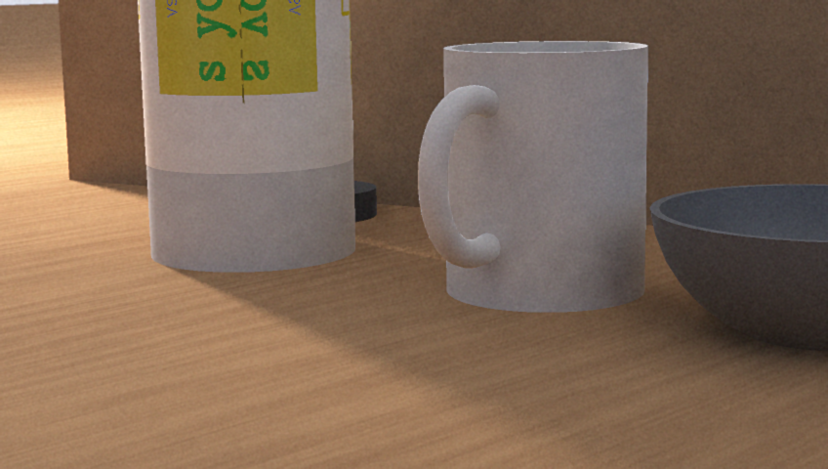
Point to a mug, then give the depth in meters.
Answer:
(539, 174), 0.494 meters

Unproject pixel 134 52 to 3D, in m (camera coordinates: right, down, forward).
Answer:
(-0.156, -0.102, 0.801)

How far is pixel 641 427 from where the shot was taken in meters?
0.377

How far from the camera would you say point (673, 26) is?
0.644 metres

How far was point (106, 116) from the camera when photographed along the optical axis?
819 mm

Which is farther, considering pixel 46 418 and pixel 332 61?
pixel 332 61

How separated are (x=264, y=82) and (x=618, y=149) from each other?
0.488 ft

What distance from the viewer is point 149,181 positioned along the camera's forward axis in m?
0.597

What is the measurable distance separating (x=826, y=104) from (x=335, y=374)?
0.952ft

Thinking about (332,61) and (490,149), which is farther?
(332,61)

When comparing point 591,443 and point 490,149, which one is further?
point 490,149

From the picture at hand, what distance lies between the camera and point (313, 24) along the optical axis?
57.2cm

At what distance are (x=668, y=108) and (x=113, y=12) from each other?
32.9 cm

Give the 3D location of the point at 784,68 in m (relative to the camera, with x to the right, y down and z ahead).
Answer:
(0.161, -0.072, 0.622)

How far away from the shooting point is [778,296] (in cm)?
42.4

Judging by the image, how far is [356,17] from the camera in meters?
0.725

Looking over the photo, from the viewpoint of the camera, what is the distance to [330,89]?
1.913 feet

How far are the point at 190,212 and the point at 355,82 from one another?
179mm
